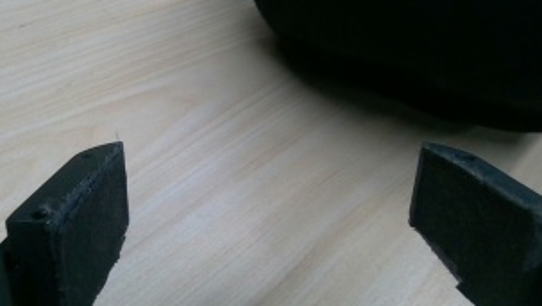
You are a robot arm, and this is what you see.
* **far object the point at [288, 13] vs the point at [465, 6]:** The point at [288, 13]
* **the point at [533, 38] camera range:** 15.2 centimetres
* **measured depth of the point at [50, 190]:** 7.0 centimetres
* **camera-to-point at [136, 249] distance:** 15.0 centimetres
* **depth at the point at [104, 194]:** 8.2 centimetres
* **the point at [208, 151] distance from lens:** 18.7 centimetres
